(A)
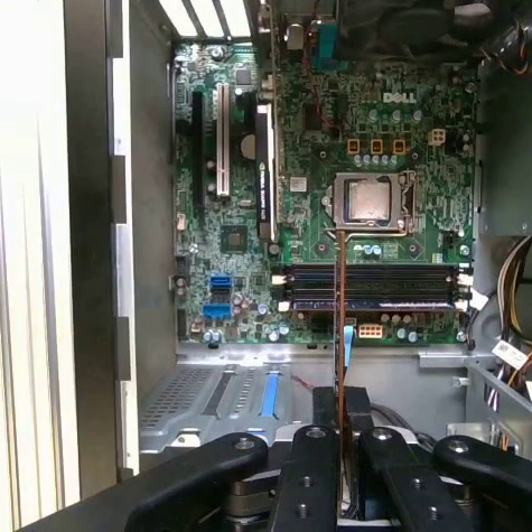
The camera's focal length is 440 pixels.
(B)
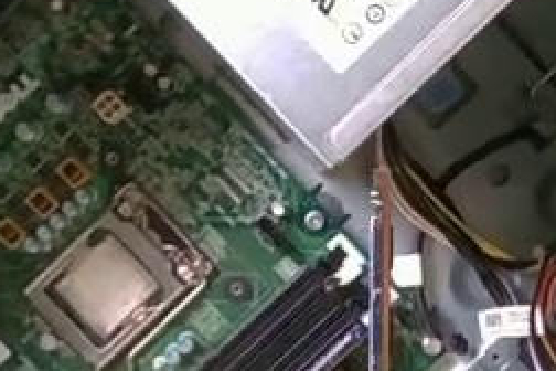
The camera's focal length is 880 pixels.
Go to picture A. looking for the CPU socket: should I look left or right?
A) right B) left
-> A) right
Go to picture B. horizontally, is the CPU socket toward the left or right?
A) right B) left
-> B) left
